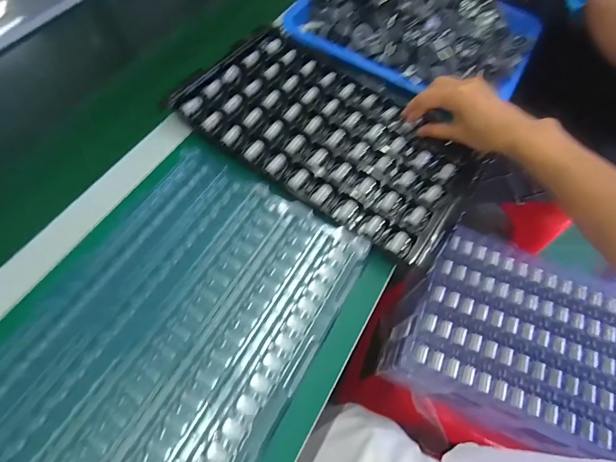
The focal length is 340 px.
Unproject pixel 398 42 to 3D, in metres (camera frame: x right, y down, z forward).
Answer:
(0.120, -0.250, 0.453)

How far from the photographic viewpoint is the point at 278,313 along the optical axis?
32.1 cm

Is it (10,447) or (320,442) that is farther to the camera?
(320,442)

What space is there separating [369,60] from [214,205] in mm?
287

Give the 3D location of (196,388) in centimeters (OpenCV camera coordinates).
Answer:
(-9.4, 13.3, 28.8)

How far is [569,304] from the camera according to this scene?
1.549ft

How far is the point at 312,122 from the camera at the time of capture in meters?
0.423

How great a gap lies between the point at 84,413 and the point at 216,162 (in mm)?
265

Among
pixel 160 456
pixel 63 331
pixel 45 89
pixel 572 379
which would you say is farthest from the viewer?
pixel 45 89

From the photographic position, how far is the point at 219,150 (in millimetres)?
397

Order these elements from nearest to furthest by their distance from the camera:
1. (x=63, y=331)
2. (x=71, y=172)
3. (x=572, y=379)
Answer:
1. (x=63, y=331)
2. (x=572, y=379)
3. (x=71, y=172)

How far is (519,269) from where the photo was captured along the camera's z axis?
1.620 ft

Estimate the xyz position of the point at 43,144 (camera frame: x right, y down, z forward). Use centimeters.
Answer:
(-51.3, -16.7, 66.4)

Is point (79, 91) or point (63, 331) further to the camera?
point (79, 91)

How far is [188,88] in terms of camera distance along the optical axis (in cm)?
42.0

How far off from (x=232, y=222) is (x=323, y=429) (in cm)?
31.7

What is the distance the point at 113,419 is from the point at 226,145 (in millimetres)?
288

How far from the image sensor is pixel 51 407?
0.282 metres

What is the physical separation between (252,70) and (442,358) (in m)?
0.447

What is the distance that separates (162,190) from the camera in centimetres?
37.2

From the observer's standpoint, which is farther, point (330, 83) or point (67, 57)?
point (67, 57)

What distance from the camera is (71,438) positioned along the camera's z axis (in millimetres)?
271

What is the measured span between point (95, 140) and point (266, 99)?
50.9 centimetres
